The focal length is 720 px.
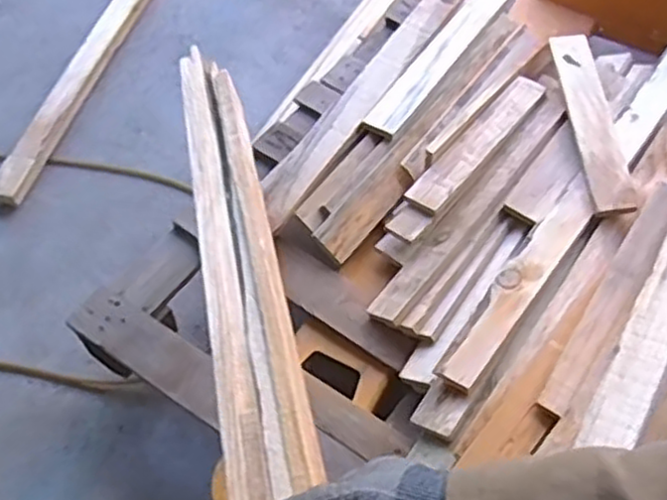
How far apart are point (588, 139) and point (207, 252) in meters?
0.69

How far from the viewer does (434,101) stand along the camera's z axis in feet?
4.02

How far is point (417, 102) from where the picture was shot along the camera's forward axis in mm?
1187

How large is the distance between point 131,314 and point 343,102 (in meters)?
0.48

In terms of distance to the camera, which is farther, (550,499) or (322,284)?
(322,284)

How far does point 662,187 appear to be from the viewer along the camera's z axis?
3.432 ft

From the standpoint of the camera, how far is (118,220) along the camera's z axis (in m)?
1.40

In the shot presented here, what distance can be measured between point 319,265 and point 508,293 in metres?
0.29

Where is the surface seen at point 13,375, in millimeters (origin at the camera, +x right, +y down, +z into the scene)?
(-542, 215, 1231)

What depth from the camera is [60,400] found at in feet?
3.92

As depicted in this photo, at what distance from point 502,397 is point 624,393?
14.3 centimetres

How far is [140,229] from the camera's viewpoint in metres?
1.39

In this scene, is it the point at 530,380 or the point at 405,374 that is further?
the point at 405,374

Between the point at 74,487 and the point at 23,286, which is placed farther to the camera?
the point at 23,286

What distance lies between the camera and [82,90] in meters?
1.55

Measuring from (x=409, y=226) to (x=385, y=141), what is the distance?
0.16m

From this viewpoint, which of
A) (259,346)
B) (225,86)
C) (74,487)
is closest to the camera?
(259,346)

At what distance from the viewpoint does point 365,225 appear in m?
1.14

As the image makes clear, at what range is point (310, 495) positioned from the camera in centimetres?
44.3

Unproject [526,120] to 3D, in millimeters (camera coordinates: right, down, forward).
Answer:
(318, -212, 1195)

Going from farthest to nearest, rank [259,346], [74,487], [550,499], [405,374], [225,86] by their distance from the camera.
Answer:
[74,487], [405,374], [225,86], [259,346], [550,499]

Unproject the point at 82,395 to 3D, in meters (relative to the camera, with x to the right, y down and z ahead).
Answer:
(-0.416, 0.243, 1.201)

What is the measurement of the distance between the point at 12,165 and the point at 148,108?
0.29 metres
